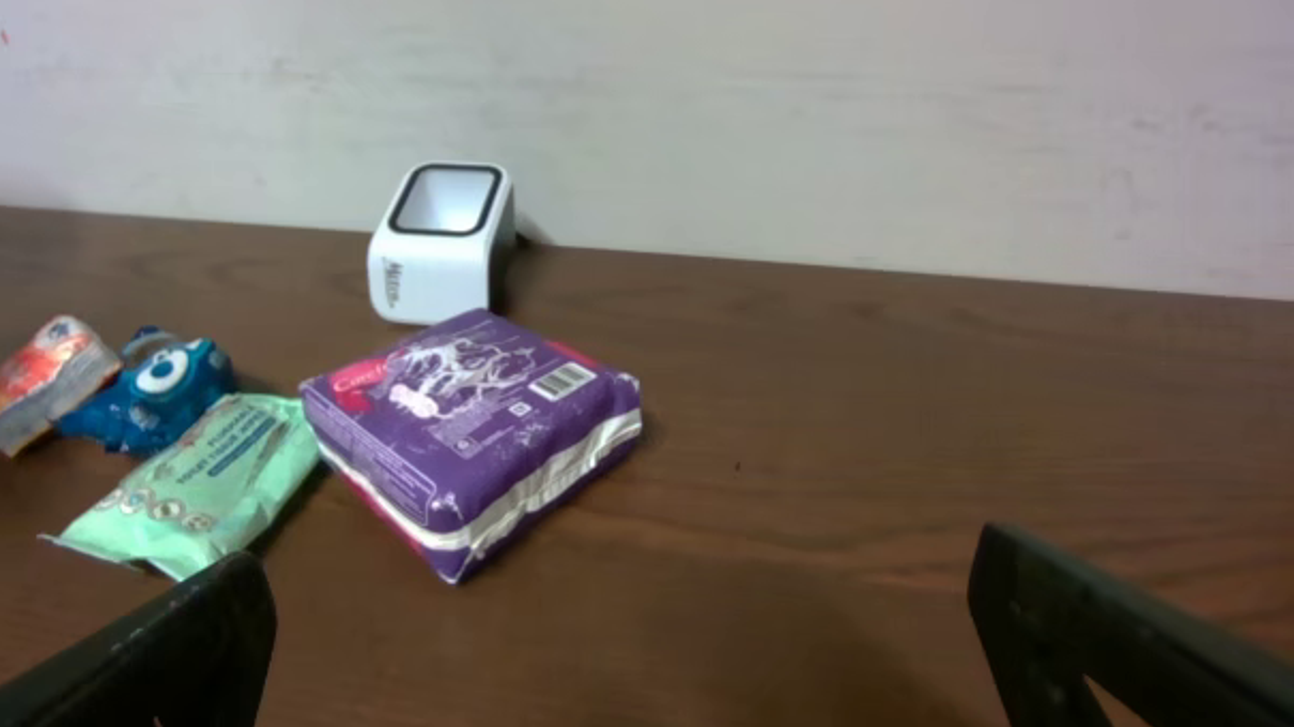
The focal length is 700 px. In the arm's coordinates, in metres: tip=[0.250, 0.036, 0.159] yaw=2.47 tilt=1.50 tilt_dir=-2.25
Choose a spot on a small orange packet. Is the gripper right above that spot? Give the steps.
Small orange packet: pixel (37, 379)
Going straight down, the gripper lands: below the picture
Error right in the picture ≈ -0.307 m
Error up in the picture ≈ 0.251 m
Picture right, in the arm's axes = (cos(yaw), sin(yaw)) = (cos(2.47), sin(2.47)) = (-0.783, 0.622)
Picture up, in the arm's axes = (-sin(yaw), cos(yaw)) = (-0.622, -0.783)
Move = error right × picture right + error up × picture up = -0.307 × (-0.783, 0.622) + 0.251 × (-0.622, -0.783) = (0.084, -0.387) m
Goal = tip + move = (0.250, 0.036) + (0.084, -0.387) = (0.334, -0.351) m
Length of the move = √(0.084² + (-0.387)²) = 0.396 m
Lined up (within 0.02 m)? 0.396 ≥ 0.02, so no
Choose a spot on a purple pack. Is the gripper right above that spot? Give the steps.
Purple pack: pixel (473, 430)
Going straight down, the gripper lands: below the picture
Error right in the picture ≈ -0.057 m
Error up in the picture ≈ 0.184 m
Picture right, in the arm's axes = (cos(yaw), sin(yaw)) = (cos(2.47), sin(2.47)) = (-0.783, 0.622)
Picture up, in the arm's axes = (-sin(yaw), cos(yaw)) = (-0.622, -0.783)
Move = error right × picture right + error up × picture up = -0.057 × (-0.783, 0.622) + 0.184 × (-0.622, -0.783) = (-0.070, -0.180) m
Goal = tip + move = (0.250, 0.036) + (-0.070, -0.180) = (0.180, -0.144) m
Length of the move = √((-0.070)² + (-0.180)²) = 0.193 m
Lined up (within 0.02 m)? 0.193 ≥ 0.02, so no
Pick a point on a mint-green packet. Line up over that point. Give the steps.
Mint-green packet: pixel (195, 480)
Going straight down, the gripper lands: below the picture
Error right in the picture ≈ -0.188 m
Error up in the picture ≈ 0.184 m
Picture right, in the arm's axes = (cos(yaw), sin(yaw)) = (cos(2.47), sin(2.47)) = (-0.783, 0.622)
Picture up, in the arm's axes = (-sin(yaw), cos(yaw)) = (-0.622, -0.783)
Move = error right × picture right + error up × picture up = -0.188 × (-0.783, 0.622) + 0.184 × (-0.622, -0.783) = (0.033, -0.261) m
Goal = tip + move = (0.250, 0.036) + (0.033, -0.261) = (0.283, -0.225) m
Length of the move = √(0.033² + (-0.261)²) = 0.263 m
Lined up to begin with (within 0.02 m)? 0.263 ≥ 0.02, so no
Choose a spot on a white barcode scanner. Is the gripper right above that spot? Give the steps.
White barcode scanner: pixel (435, 238)
Going straight down, the gripper lands: below the picture
Error right in the picture ≈ -0.116 m
Error up in the picture ≈ 0.385 m
Picture right, in the arm's axes = (cos(yaw), sin(yaw)) = (cos(2.47), sin(2.47)) = (-0.783, 0.622)
Picture up, in the arm's axes = (-sin(yaw), cos(yaw)) = (-0.622, -0.783)
Move = error right × picture right + error up × picture up = -0.116 × (-0.783, 0.622) + 0.385 × (-0.622, -0.783) = (-0.149, -0.374) m
Goal = tip + move = (0.250, 0.036) + (-0.149, -0.374) = (0.101, -0.338) m
Length of the move = √((-0.149)² + (-0.374)²) = 0.403 m
Lined up (within 0.02 m)? 0.403 ≥ 0.02, so no
